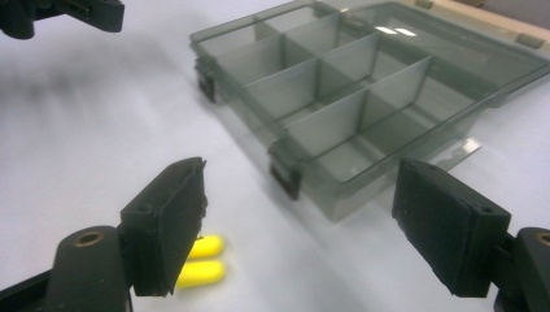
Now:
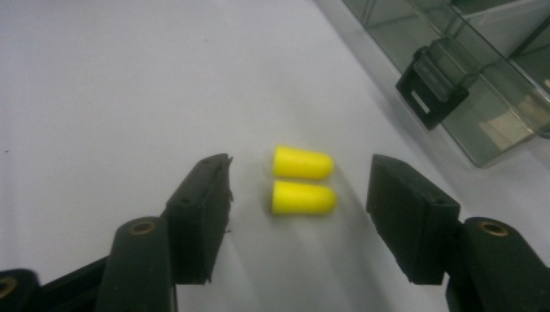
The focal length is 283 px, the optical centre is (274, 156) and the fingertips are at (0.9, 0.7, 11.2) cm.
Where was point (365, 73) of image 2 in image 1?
[253, 166]
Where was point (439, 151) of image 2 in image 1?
[306, 215]
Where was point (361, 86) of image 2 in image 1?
[249, 176]
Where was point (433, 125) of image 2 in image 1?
[298, 197]
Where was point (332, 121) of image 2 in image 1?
[227, 207]
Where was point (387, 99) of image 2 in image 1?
[268, 183]
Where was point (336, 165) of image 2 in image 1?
[229, 241]
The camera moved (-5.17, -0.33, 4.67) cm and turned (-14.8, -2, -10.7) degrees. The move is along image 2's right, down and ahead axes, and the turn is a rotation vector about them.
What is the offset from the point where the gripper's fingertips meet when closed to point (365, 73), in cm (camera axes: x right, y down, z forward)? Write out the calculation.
In image 1: (253, 166)
Lens distortion: small
With the camera's turn undone = (253, 166) rotated by (14.8, 2, 10.7) degrees = (268, 89)
Parallax in x = 268 - 365 = -97 px
Pixels from centre = 268 - 274 = -6 px
Depth = (focal length × move right - pixels from centre × move ahead) / parallax = (283 × (-5.17) - (-6) × 4.67) / (-97) = (-1463.11 - (-28.02)) / (-97) = -1435.09 / (-97) = 14.8 cm
Right of the camera = (x - centre x) × depth / focal length = (365 - 274) × 14.8 / 283 = 4.8 cm
Down from the camera = (y - centre y) × depth / focal length = (73 - 156) × 14.8 / 283 = -4.3 cm
Offset = (right, down, depth) - fingertips = (4.8, -4.3, 14.8) - (0.9, 0.7, 11.2) = (3.9, -5.0, 3.6) cm
Between the fingers? no
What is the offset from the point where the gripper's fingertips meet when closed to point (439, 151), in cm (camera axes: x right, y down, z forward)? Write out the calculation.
In image 1: (306, 215)
Lens distortion: small
With the camera's turn undone = (306, 215) rotated by (14.8, 2, 10.7) degrees = (311, 147)
Parallax in x = 311 - 439 = -128 px
Pixels from centre = 311 - 274 = 37 px
Depth = (focal length × move right - pixels from centre × move ahead) / parallax = (283 × (-5.17) - 37 × 4.67) / (-128) = (-1463.11 - 172.79) / (-128) = -1635.9 / (-128) = 12.8 cm
Right of the camera = (x - centre x) × depth / focal length = (439 - 274) × 12.8 / 283 = 7.5 cm
Down from the camera = (y - centre y) × depth / focal length = (151 - 156) × 12.8 / 283 = -0.2 cm
Offset = (right, down, depth) - fingertips = (7.5, -0.2, 12.8) - (0.9, 0.7, 11.2) = (6.6, -0.9, 1.6) cm
Between the fingers? no
